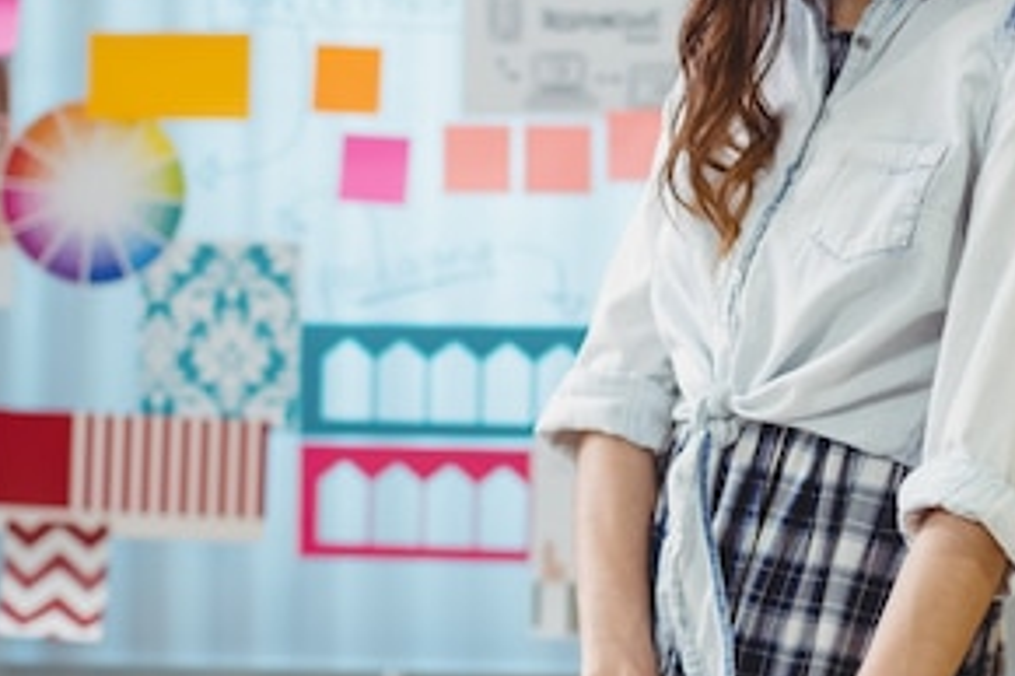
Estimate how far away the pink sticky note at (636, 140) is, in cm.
309.2
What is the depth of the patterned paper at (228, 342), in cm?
309.6
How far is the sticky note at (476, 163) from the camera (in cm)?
309.6
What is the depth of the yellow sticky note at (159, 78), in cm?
310.0
